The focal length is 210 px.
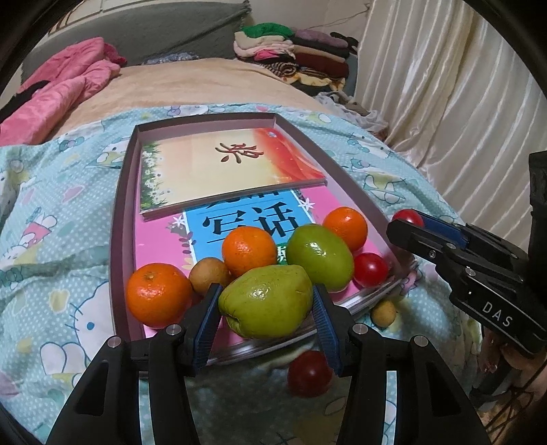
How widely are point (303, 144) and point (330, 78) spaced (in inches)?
62.64

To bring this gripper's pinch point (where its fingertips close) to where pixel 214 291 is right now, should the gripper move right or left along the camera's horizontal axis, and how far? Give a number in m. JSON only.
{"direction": "left", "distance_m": 0.028}

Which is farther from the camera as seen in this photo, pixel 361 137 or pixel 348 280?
pixel 361 137

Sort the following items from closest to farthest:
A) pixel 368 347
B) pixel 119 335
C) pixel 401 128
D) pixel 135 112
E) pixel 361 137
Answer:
pixel 368 347 → pixel 119 335 → pixel 135 112 → pixel 361 137 → pixel 401 128

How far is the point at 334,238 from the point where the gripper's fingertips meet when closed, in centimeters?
5.8

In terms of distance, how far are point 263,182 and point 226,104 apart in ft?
0.900

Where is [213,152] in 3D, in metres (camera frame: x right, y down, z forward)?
(-0.066, -0.097, 0.232)

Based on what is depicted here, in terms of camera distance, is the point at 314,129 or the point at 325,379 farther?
the point at 314,129

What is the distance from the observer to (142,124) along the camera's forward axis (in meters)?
0.230

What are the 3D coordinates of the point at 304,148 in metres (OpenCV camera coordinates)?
(0.049, -0.117, 0.269)

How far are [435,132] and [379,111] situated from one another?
1.735 ft

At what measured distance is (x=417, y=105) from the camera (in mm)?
920

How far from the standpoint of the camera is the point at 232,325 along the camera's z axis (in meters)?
0.097

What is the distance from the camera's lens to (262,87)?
1.901ft

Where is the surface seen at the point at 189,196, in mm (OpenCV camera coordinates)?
(-72, -34, 181)

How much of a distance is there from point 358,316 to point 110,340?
0.508 feet

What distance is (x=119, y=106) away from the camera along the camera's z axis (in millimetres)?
342

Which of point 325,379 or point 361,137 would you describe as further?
point 361,137

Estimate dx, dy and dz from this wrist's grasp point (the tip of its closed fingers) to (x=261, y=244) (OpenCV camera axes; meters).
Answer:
(-0.005, -0.028, 0.008)

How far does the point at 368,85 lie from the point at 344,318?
6.160 ft

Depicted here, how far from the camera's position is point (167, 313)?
0.101 metres

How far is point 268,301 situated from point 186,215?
0.401 ft

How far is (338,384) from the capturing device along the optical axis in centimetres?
11.6

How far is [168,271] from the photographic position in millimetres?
110

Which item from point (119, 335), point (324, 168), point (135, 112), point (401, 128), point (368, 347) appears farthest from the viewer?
point (401, 128)

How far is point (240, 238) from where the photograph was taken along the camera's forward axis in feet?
0.451

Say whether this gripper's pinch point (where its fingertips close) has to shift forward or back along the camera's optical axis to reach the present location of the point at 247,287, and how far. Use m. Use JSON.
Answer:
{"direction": "back", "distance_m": 0.035}
